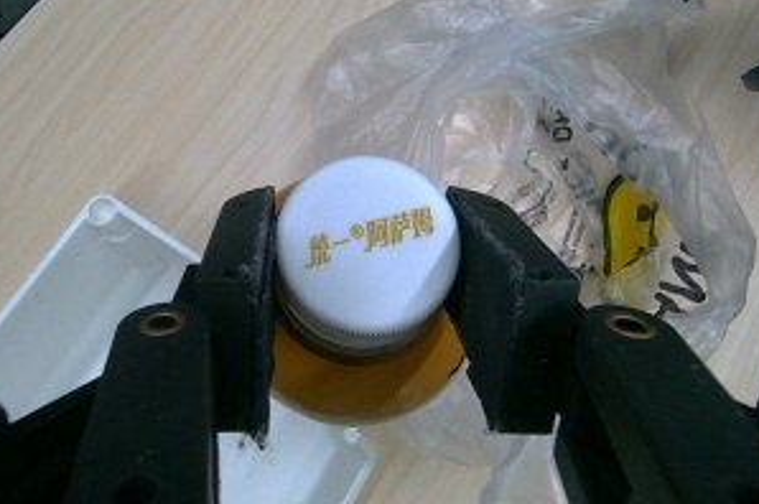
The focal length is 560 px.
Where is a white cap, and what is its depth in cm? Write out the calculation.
Location: (368, 238)
Edges: (369, 159), (369, 352)
Size in pixels = 352 - 159 = 193 px
Real size ≈ 3.3 cm
Distance from the camera = focal length * real size / size in pixels = 560 * 3.3 / 193 = 9.6 cm
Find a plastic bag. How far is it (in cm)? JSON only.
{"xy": [495, 82], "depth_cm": 37.5}
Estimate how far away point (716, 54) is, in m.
0.40
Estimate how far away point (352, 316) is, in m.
0.09
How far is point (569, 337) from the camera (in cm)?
7.5
